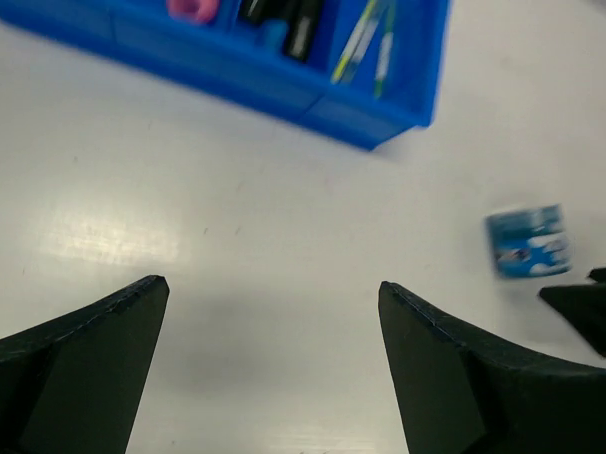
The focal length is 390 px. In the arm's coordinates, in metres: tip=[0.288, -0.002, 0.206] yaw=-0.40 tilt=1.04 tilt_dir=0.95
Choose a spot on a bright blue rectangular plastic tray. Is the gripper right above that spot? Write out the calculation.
Bright blue rectangular plastic tray: at (216, 57)
Where the gripper would land: (198, 288)
Gap right in the image ≈ -0.003 m
Gap up in the image ≈ 0.168 m
Image right, in the arm's axes = (cos(yaw), sin(yaw)) = (cos(-0.40), sin(-0.40)) = (0.921, -0.389)
Image up, in the arm's axes = (-sin(yaw), cos(yaw)) = (0.389, 0.921)
Move = gap right · image right + gap up · image up = -0.003 · (0.921, -0.389) + 0.168 · (0.389, 0.921) = (0.063, 0.156) m
Target = tip + move = (0.288, -0.002) + (0.063, 0.156) = (0.351, 0.154) m
Distance to move = √(0.063² + 0.156²) = 0.168 m
Lined up (within 0.02 m)? 0.168 ≥ 0.02, so no
